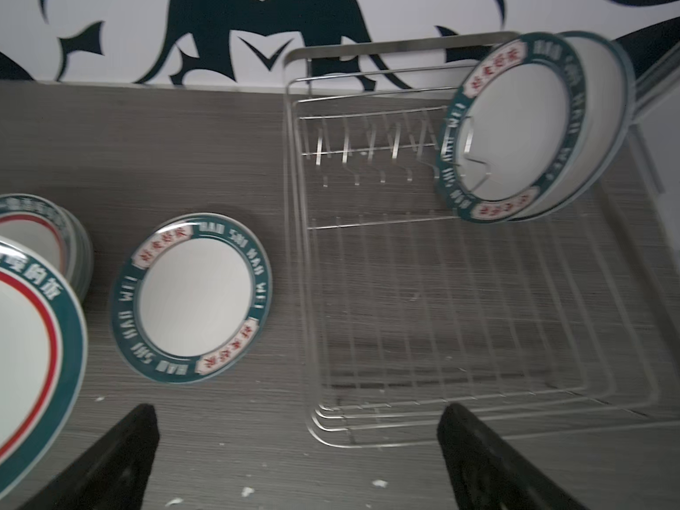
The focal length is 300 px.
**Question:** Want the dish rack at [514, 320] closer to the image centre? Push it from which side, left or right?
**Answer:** right

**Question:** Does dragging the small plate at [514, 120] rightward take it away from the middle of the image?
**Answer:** yes

